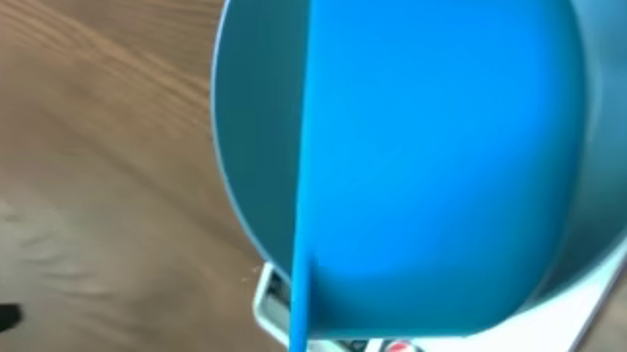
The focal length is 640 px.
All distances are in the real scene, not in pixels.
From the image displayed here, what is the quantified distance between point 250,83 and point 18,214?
336mm

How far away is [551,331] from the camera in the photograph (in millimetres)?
249

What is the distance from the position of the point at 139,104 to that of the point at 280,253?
236 millimetres

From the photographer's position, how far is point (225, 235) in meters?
0.380

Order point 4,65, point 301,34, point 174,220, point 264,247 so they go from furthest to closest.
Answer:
point 4,65, point 174,220, point 301,34, point 264,247

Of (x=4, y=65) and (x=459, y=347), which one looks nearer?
(x=459, y=347)

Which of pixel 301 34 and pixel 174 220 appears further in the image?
pixel 174 220

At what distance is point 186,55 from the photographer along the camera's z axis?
1.333 ft

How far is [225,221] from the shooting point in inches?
14.98

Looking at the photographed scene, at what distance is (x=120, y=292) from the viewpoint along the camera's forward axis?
0.434 meters

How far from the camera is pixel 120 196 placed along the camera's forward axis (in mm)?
438

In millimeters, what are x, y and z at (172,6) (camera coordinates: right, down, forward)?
(-90, -107, 417)

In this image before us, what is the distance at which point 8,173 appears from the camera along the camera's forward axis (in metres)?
0.519

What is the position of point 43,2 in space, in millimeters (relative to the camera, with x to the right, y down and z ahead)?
(-207, -132, 500)

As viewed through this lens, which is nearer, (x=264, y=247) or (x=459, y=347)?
(x=264, y=247)

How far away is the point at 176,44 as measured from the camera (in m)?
0.413

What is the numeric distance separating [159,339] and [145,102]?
0.157 metres

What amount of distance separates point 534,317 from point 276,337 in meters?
0.154

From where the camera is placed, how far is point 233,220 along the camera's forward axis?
0.377 metres

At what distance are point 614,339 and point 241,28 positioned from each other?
7.71 inches

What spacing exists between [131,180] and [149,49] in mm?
87

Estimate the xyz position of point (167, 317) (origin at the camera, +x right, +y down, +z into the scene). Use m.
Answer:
(-0.095, 0.092, 0.406)

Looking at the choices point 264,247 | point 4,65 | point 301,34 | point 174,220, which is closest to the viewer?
point 264,247
